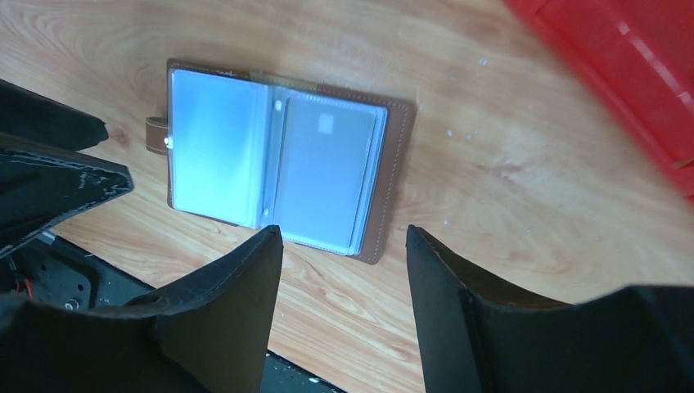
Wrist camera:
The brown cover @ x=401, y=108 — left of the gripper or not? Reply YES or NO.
NO.

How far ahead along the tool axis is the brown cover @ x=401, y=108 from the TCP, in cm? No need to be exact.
8 cm.

